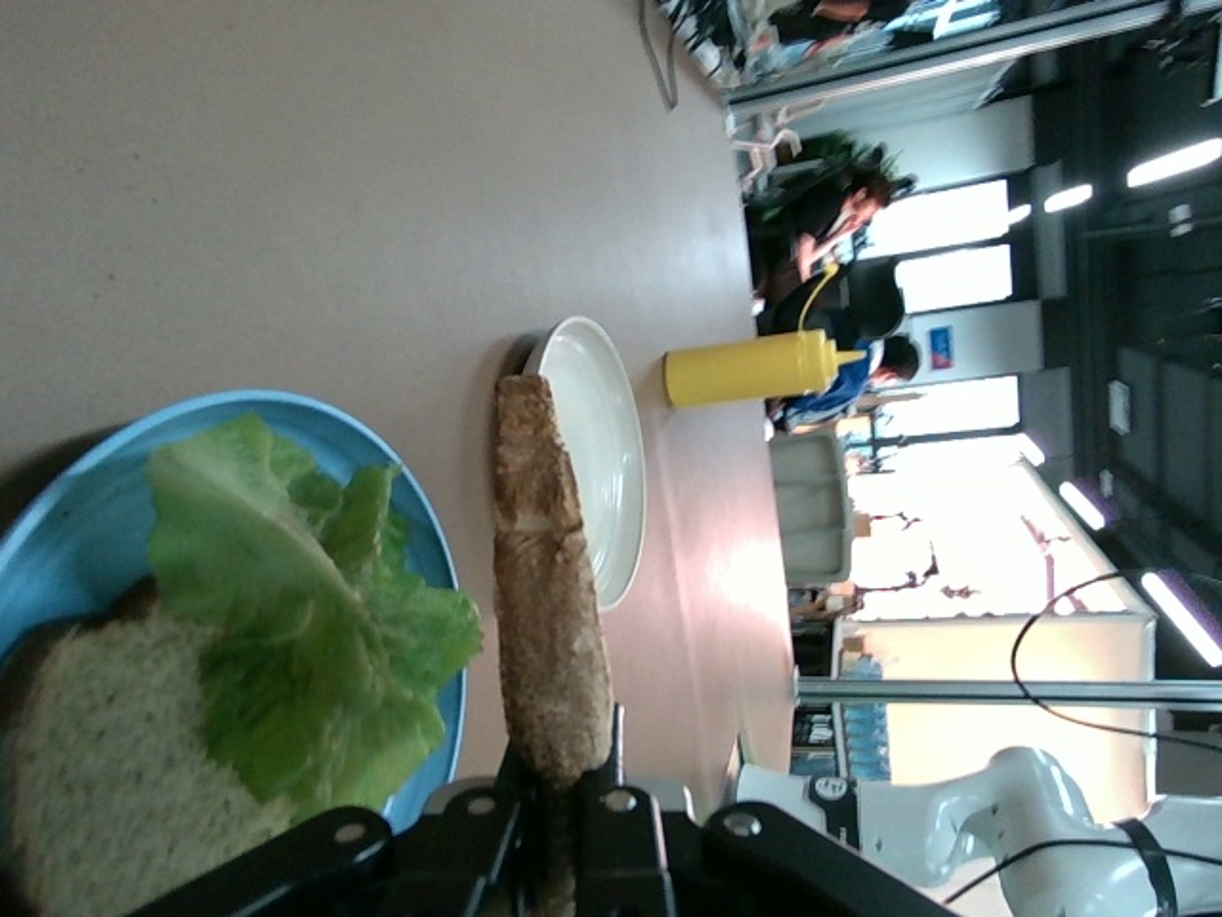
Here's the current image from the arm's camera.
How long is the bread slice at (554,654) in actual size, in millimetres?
Maybe 84mm.
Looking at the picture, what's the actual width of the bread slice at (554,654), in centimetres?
I'd say 1.8cm.
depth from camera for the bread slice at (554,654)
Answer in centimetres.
Maybe 13.3cm.
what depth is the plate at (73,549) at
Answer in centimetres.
It's about 19.2cm away.
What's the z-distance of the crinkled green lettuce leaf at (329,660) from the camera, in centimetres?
It's roughly 21.6cm from the lens.
